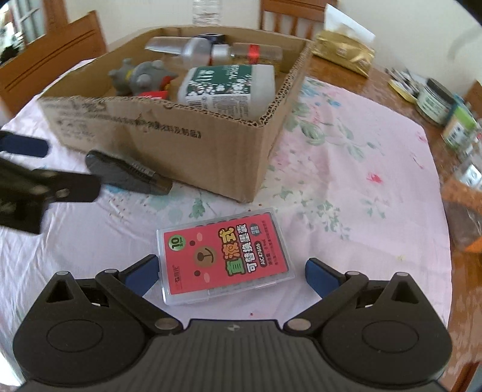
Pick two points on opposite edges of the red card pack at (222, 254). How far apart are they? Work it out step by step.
Physical span: about 5.3 cm
Opposite edges: (215, 219), (230, 292)
Span in pixels = sqrt((230 - 215)^2 + (292 - 219)^2) = 75 px
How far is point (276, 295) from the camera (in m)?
0.141
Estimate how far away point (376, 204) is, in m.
0.181
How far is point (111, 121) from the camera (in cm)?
14.5
